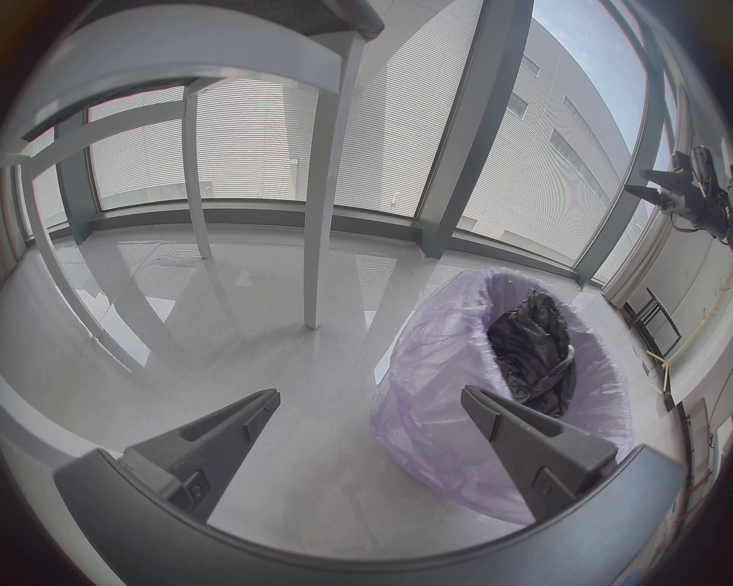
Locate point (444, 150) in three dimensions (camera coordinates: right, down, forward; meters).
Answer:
(0.243, -0.451, 0.512)

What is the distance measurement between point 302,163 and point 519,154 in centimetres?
80.3

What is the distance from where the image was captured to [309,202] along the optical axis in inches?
8.11

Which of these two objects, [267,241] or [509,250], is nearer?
[267,241]

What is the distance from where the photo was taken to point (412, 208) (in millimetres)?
689

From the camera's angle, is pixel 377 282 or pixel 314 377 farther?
pixel 377 282

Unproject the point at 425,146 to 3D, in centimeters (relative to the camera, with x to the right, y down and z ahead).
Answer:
(18.7, -47.8, 53.2)

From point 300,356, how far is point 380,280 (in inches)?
11.13

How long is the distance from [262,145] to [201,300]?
1.565 feet

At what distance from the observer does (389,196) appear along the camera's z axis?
0.650 m

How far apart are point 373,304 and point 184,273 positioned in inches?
18.42

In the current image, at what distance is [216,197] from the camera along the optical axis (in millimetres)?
534

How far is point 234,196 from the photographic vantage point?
55.1 cm

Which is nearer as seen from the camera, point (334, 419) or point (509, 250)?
point (334, 419)

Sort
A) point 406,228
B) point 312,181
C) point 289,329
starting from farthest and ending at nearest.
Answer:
point 406,228, point 289,329, point 312,181

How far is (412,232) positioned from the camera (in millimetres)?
681

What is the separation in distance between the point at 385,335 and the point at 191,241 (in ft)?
2.019

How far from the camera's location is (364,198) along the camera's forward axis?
0.644m

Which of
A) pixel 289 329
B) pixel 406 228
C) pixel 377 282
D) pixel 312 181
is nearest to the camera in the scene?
pixel 312 181

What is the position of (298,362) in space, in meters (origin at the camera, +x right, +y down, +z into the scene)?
(-0.113, 0.112, 0.309)

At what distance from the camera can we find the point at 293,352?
31.8 cm

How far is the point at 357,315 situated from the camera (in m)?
0.412

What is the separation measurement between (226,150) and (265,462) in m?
0.769
